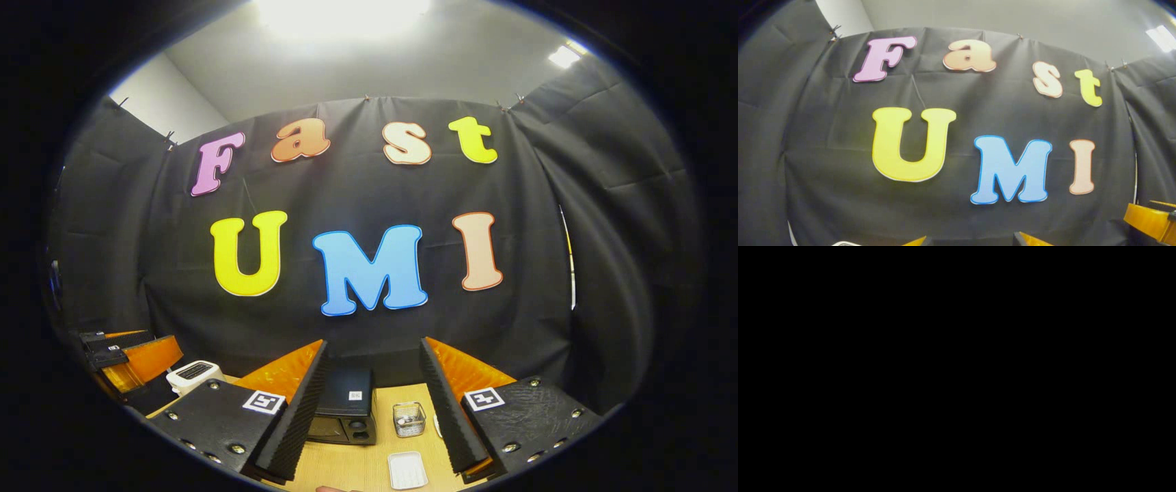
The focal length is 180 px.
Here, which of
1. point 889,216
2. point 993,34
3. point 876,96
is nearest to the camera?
point 889,216

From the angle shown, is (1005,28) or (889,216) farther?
(1005,28)

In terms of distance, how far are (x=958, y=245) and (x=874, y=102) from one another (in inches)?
29.87

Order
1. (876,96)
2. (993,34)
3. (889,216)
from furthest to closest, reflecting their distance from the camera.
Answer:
(993,34) > (876,96) > (889,216)

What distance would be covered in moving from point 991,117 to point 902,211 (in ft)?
1.95

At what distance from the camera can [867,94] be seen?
77.9 cm

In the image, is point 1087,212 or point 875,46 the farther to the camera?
point 875,46

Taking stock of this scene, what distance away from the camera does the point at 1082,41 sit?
1014 millimetres

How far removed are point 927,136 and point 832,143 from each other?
1.536 feet

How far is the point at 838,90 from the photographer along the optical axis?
0.78 meters

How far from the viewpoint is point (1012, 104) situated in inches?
31.76

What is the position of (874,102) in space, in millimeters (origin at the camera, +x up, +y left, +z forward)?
(123, 376, 770)

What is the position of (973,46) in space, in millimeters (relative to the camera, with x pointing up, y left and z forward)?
(482, -79, 897)

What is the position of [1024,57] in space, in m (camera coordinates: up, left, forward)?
(0.424, -0.354, 0.884)

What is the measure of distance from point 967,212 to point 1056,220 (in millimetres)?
459

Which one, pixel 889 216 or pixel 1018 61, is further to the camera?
pixel 1018 61

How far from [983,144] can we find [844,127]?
2.123ft

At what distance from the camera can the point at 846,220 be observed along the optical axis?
1.944 feet

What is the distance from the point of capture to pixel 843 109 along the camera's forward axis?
752 millimetres

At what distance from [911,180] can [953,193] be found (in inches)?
7.18

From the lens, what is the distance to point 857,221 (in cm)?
59.5

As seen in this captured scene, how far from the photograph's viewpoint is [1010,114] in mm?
792

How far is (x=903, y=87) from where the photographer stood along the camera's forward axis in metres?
0.80
